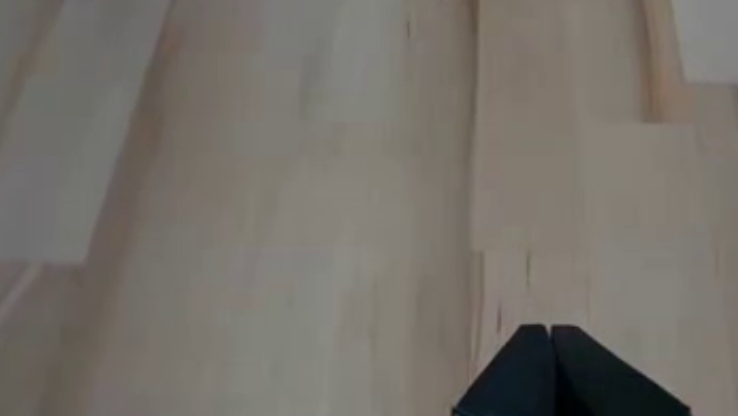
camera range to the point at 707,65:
30 cm
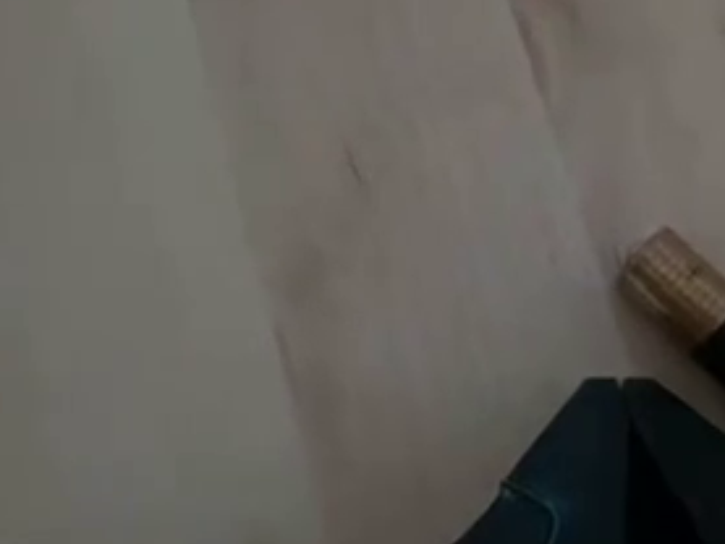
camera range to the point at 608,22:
11 cm
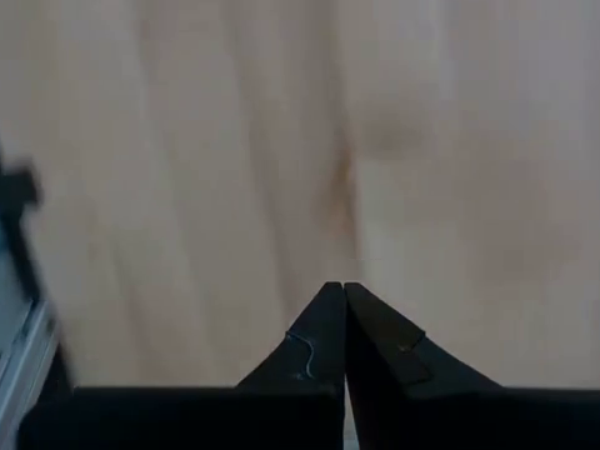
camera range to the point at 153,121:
20 cm
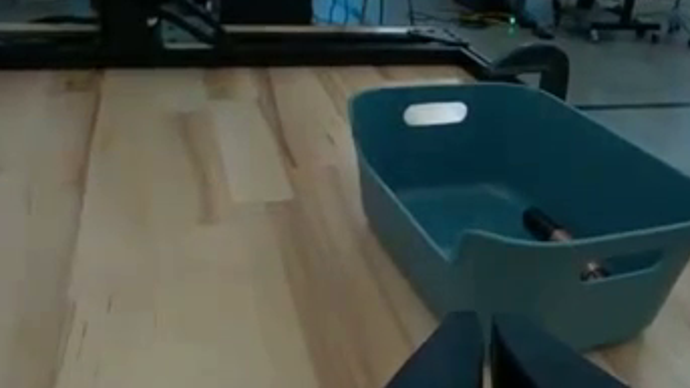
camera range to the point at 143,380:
29 cm
